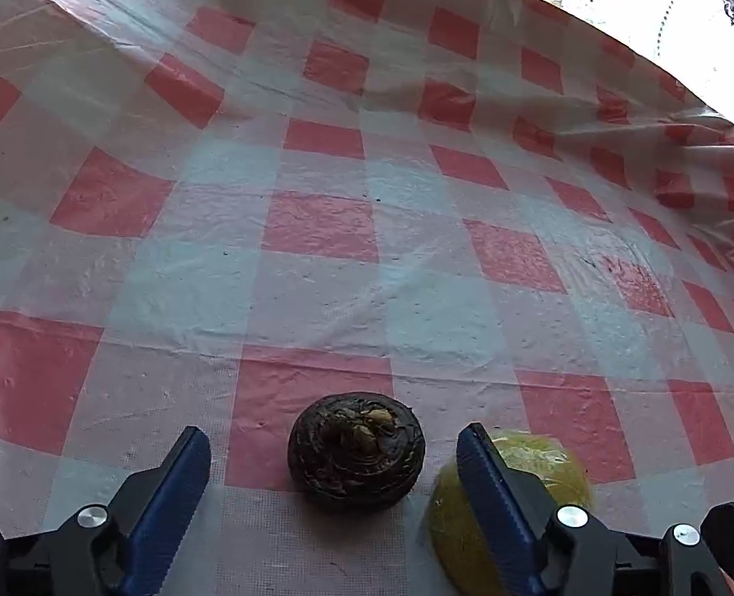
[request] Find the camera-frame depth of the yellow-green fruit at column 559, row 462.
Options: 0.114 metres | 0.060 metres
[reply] 0.114 metres
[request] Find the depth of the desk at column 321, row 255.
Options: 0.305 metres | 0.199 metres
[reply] 0.199 metres
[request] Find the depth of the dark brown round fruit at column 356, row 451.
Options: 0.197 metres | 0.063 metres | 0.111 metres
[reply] 0.111 metres
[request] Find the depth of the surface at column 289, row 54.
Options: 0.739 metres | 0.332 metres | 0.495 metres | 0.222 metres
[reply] 0.332 metres
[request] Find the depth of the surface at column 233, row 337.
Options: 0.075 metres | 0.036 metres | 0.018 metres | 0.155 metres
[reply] 0.155 metres
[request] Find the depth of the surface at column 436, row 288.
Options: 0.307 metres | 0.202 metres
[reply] 0.202 metres
